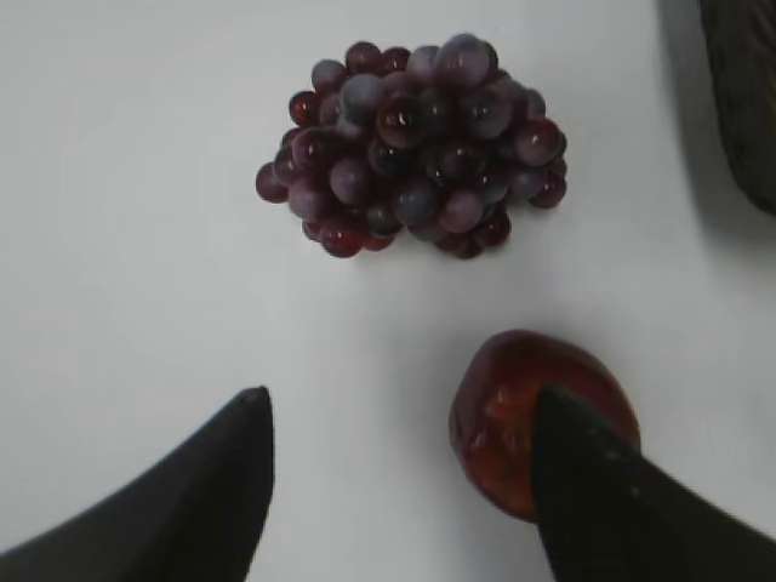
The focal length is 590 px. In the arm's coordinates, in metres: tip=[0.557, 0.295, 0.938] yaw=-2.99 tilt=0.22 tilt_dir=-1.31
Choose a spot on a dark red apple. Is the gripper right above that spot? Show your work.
Dark red apple: at (491, 415)
Going straight down, the gripper lands at: (406, 291)
Error right in the picture ≈ 0.032 m
Error up in the picture ≈ -0.033 m
Picture right, in the arm's axes = (cos(yaw), sin(yaw)) = (cos(-2.99), sin(-2.99)) = (-0.989, -0.151)
Picture up, in the arm's axes = (-sin(yaw), cos(yaw)) = (0.151, -0.989)
Move = error right × picture right + error up × picture up = 0.032 × (-0.989, -0.151) + (-0.033) × (0.151, -0.989) = (-0.037, 0.028) m
Goal = tip + move = (0.557, 0.295) + (-0.037, 0.028) = (0.520, 0.323) m
Distance to move = √((-0.037)² + 0.028²) = 0.046 m
Lined up (within 0.02 m)? 0.046 ≥ 0.02, so no
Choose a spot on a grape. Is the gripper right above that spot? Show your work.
Grape: at (270, 188)
Going straight down, the gripper lands at: (406, 291)
Error right in the picture ≈ -0.060 m
Error up in the picture ≈ 0.050 m
Picture right, in the arm's axes = (cos(yaw), sin(yaw)) = (cos(-2.99), sin(-2.99)) = (-0.989, -0.151)
Picture up, in the arm's axes = (-sin(yaw), cos(yaw)) = (0.151, -0.989)
Move = error right × picture right + error up × picture up = -0.060 × (-0.989, -0.151) + 0.050 × (0.151, -0.989) = (0.067, -0.040) m
Goal = tip + move = (0.557, 0.295) + (0.067, -0.040) = (0.624, 0.255) m
Distance to move = √(0.067² + (-0.040)²) = 0.078 m
Lined up (within 0.02 m)? 0.078 ≥ 0.02, so no
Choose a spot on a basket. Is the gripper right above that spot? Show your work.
Basket: at (740, 27)
Going straight down, the gripper lands at: (406, 291)
Error right in the picture ≈ 0.123 m
Error up in the picture ≈ 0.112 m
Picture right, in the arm's axes = (cos(yaw), sin(yaw)) = (cos(-2.99), sin(-2.99)) = (-0.989, -0.151)
Picture up, in the arm's axes = (-sin(yaw), cos(yaw)) = (0.151, -0.989)
Move = error right × picture right + error up × picture up = 0.123 × (-0.989, -0.151) + 0.112 × (0.151, -0.989) = (-0.105, -0.129) m
Goal = tip + move = (0.557, 0.295) + (-0.105, -0.129) = (0.452, 0.166) m
Distance to move = √((-0.105)² + (-0.129)²) = 0.166 m
Lined up (within 0.02 m)? 0.166 ≥ 0.02, so no
